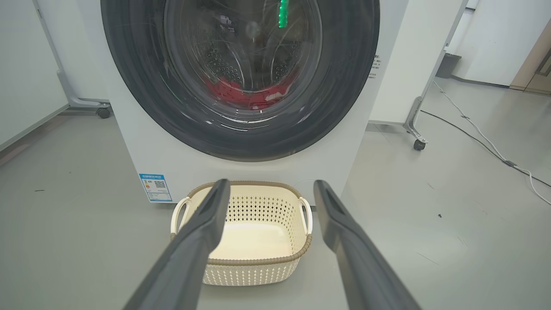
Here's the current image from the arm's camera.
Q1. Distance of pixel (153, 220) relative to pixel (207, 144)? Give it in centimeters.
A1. 28.5

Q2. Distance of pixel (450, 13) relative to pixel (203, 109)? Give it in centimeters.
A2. 106.8

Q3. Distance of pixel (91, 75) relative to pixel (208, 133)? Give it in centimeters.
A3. 87.2

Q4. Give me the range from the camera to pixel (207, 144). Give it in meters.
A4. 0.452

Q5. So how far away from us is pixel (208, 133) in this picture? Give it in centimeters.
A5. 43.8

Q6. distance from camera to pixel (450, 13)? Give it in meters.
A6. 0.815

